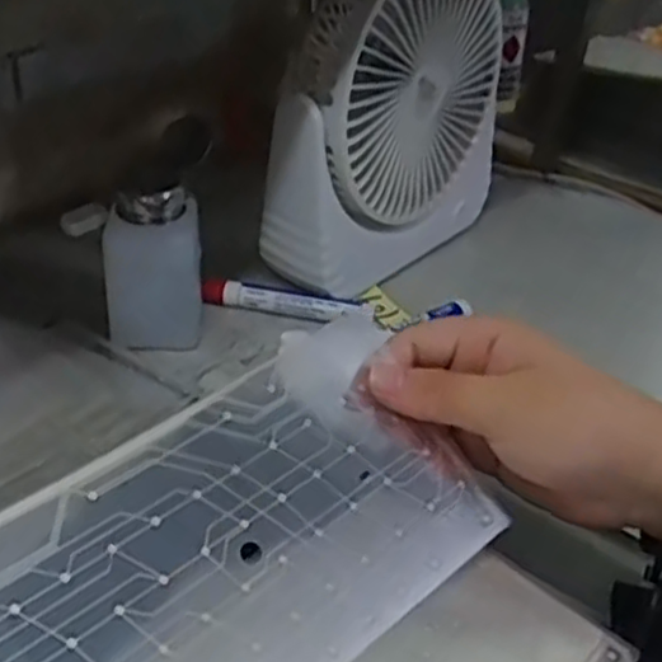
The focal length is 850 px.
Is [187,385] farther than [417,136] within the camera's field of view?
No

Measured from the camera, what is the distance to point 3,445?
39.9 centimetres

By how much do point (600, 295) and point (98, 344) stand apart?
42.3cm

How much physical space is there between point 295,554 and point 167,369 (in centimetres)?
20.5

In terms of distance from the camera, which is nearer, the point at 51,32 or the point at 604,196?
the point at 51,32

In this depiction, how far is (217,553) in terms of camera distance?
301 millimetres

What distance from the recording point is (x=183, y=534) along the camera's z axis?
0.984 feet

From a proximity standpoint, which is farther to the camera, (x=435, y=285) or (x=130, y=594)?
(x=435, y=285)

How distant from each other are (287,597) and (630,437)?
0.145 metres

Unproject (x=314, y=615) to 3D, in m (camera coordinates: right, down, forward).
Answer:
(-0.006, 0.104, 0.305)

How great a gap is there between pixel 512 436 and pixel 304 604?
0.348ft

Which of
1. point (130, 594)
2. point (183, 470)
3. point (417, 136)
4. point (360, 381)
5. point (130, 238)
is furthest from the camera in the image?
point (417, 136)

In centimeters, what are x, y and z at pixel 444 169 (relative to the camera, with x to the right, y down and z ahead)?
(7.9, -11.3, 60.3)

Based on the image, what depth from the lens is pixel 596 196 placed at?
0.745 metres

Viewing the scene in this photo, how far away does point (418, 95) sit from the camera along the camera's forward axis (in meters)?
0.546

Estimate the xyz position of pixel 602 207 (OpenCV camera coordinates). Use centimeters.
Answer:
(23.2, -10.5, 73.8)

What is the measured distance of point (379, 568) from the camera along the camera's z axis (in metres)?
0.327

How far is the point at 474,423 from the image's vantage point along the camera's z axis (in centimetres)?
34.3

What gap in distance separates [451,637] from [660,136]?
58.5 cm

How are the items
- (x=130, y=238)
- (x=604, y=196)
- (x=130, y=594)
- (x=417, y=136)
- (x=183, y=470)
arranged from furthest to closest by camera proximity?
(x=604, y=196), (x=417, y=136), (x=130, y=238), (x=183, y=470), (x=130, y=594)

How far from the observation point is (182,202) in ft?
1.587

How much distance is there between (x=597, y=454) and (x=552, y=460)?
0.058 feet

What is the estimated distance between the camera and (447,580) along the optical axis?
13.15 inches
